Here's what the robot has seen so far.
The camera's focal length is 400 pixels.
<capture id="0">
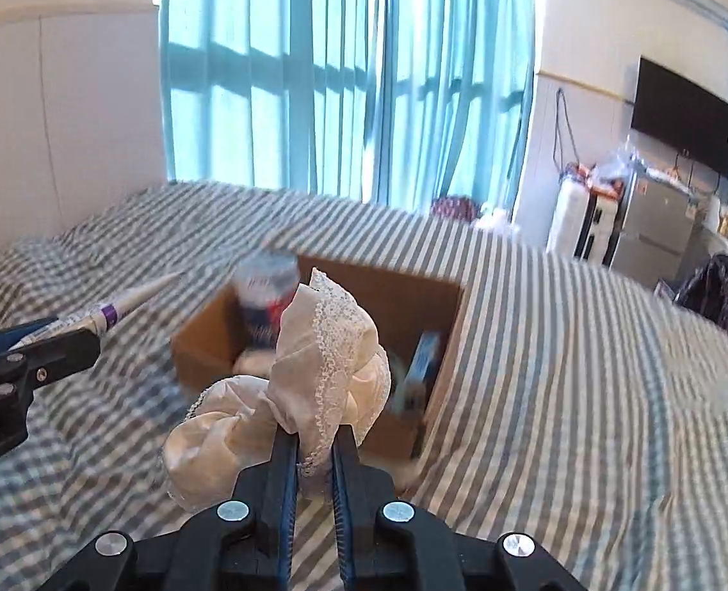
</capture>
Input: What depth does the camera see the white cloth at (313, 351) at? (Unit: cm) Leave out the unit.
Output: 10.2
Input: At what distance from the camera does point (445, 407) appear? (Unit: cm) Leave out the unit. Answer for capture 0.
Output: 39.3
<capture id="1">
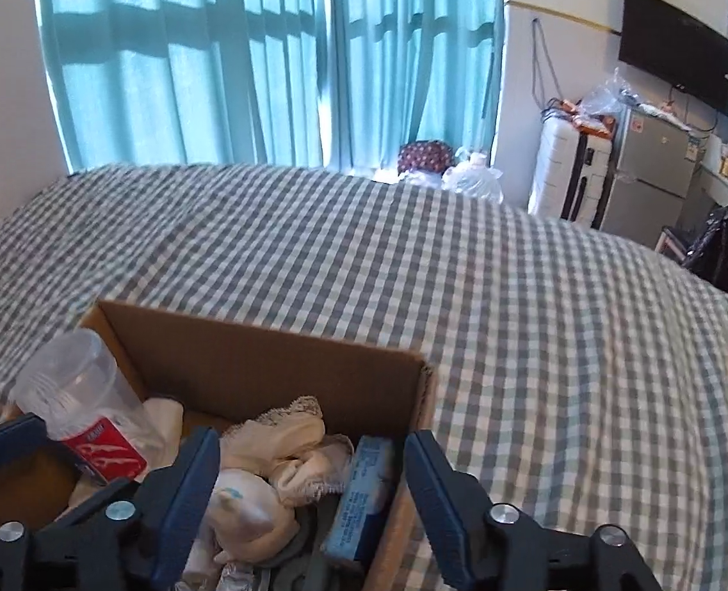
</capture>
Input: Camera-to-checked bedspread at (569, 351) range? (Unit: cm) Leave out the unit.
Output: 30.8
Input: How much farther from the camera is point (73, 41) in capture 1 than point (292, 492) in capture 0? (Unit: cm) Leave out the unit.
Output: 50.6
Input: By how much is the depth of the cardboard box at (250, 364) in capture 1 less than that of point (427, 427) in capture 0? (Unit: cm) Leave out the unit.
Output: 3.9
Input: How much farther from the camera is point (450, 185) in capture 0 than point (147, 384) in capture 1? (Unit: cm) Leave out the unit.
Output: 212.8
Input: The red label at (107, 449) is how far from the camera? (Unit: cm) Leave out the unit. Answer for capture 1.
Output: 16.5
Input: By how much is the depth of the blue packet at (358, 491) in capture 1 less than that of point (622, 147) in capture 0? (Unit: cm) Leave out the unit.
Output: 149.4
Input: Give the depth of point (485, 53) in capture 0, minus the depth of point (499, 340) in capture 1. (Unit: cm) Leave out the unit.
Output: 158.6
